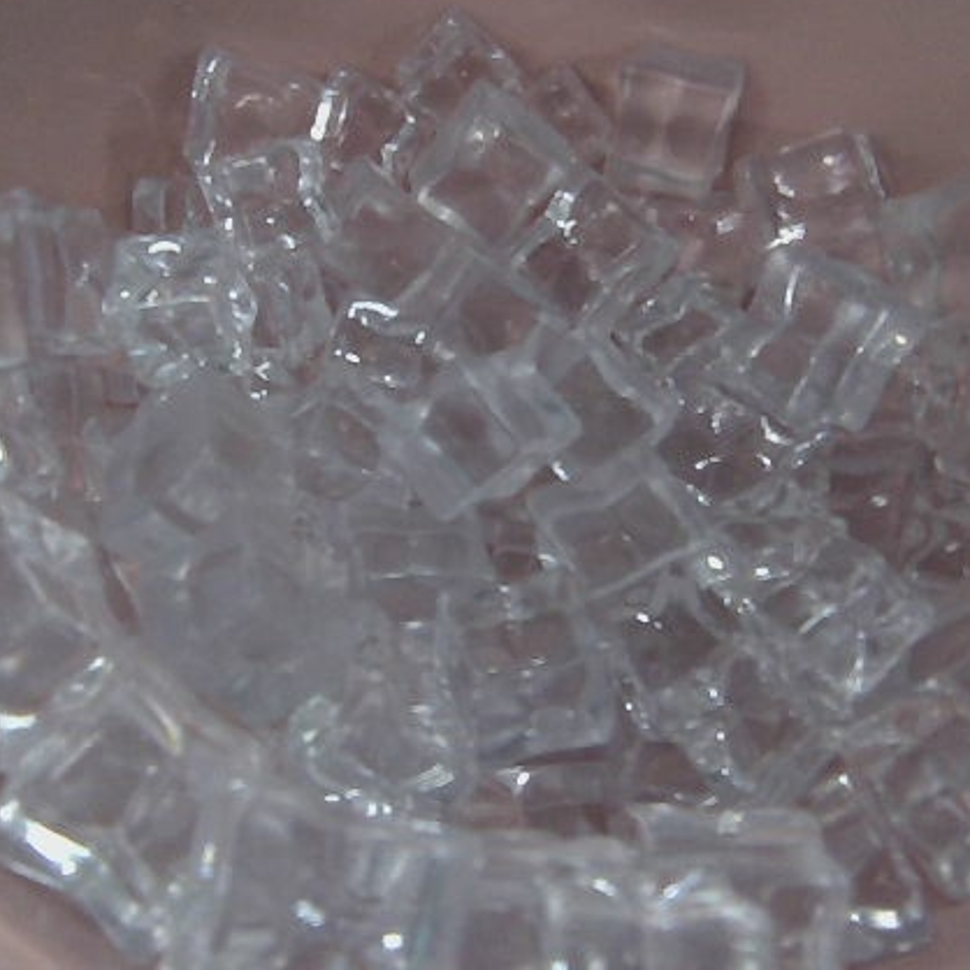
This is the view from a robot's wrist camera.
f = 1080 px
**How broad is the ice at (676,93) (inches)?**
It's about 0.9 inches across.

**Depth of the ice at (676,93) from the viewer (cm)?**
Its depth is about 20.8 centimeters.

